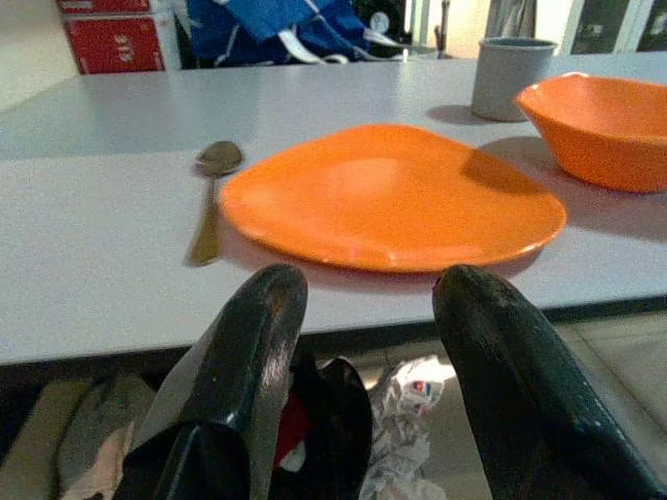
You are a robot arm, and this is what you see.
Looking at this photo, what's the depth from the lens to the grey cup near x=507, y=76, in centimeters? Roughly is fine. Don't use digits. forty-five centimetres
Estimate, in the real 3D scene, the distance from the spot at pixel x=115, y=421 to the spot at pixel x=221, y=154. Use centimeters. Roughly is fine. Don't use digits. forty-nine centimetres
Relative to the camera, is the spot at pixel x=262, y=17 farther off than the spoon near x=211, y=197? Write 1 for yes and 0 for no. 1
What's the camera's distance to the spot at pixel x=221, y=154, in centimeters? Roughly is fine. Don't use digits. thirty-eight centimetres
